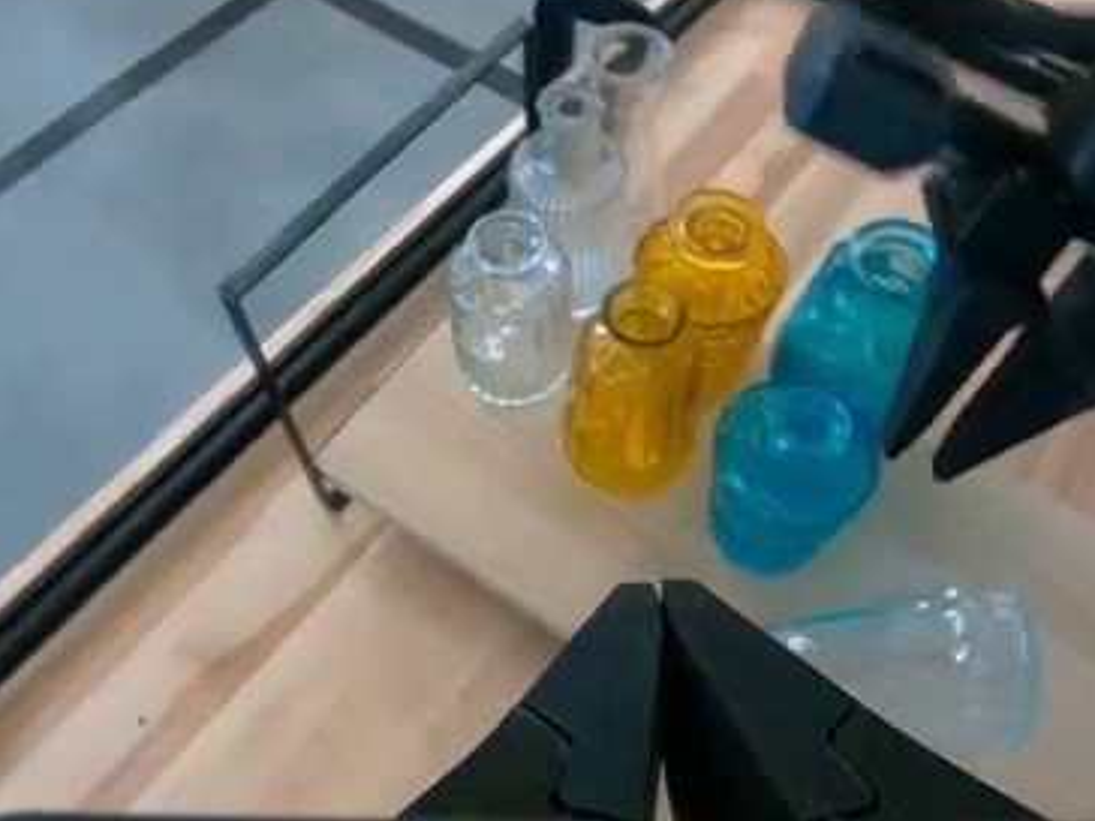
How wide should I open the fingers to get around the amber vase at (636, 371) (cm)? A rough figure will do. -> That'd be about 6 cm.
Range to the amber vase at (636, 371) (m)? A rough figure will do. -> The camera is 0.41 m from the amber vase at (636, 371).
